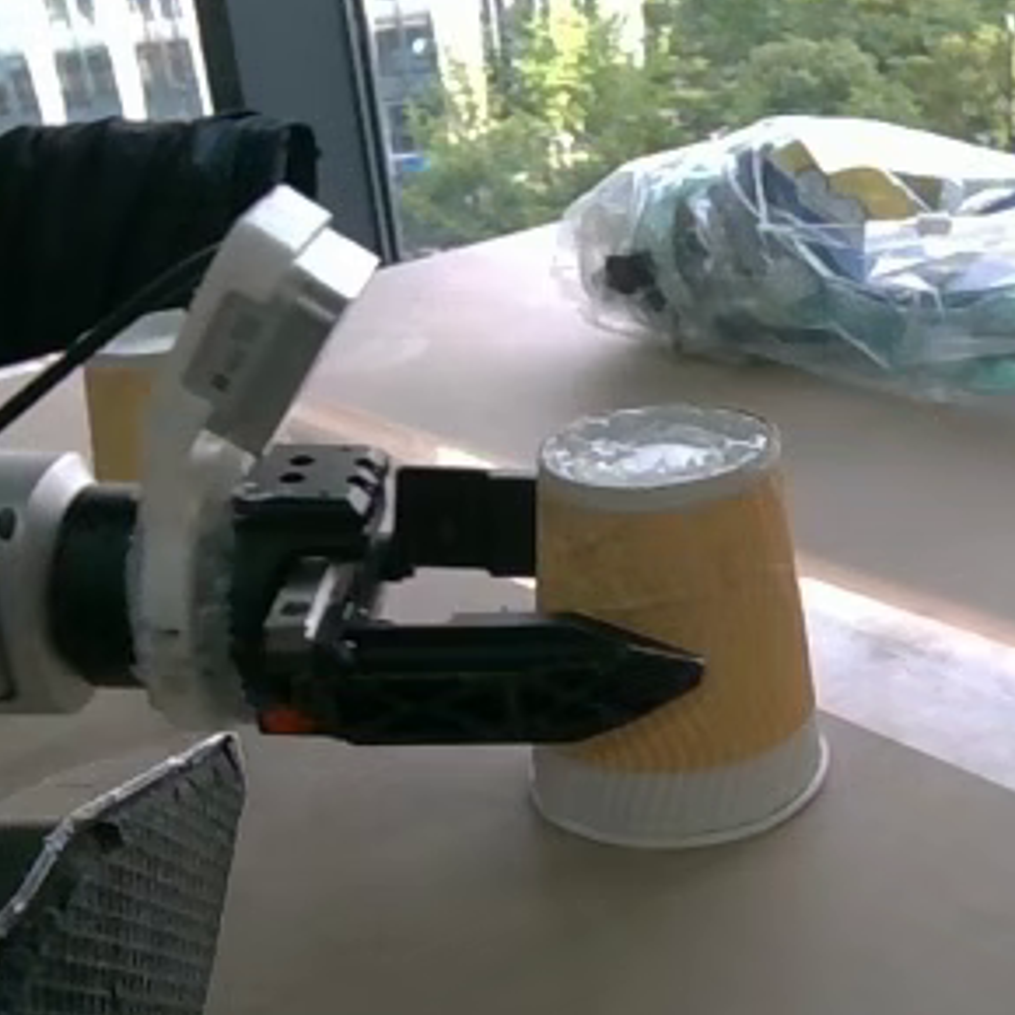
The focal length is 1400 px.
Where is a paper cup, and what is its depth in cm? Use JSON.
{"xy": [663, 498], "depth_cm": 28.9}
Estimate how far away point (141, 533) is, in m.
0.292
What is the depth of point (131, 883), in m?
0.083
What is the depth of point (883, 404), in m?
0.573
